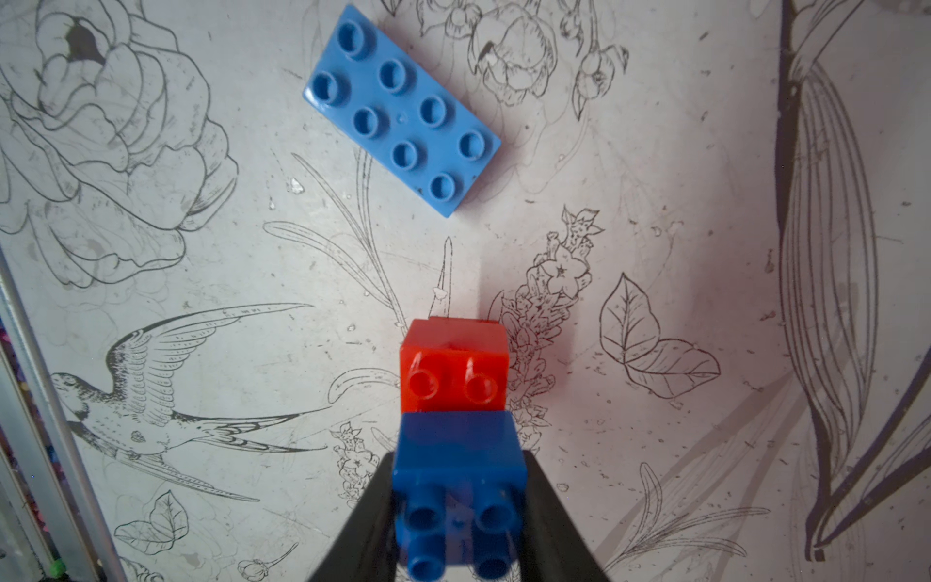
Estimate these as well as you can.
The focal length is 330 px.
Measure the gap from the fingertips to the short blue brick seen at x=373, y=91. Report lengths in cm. ~11.6cm
